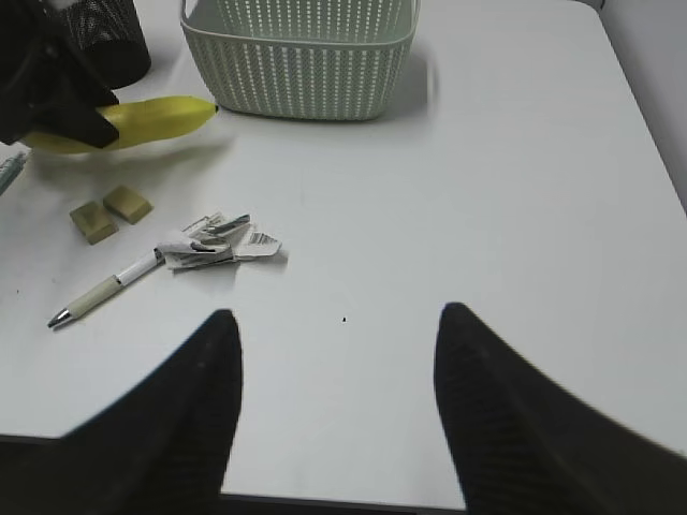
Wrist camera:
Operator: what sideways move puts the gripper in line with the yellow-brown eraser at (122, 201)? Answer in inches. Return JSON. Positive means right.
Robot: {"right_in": -7}
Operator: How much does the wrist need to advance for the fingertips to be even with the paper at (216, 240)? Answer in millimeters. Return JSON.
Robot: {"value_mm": 277}
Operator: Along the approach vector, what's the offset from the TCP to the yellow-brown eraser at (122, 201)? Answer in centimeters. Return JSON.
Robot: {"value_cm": 31}
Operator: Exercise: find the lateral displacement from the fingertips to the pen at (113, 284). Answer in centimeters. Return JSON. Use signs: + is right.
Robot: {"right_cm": -16}
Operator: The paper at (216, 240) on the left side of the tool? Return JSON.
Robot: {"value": true}
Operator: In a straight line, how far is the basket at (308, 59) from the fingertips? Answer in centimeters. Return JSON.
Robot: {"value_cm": 37}
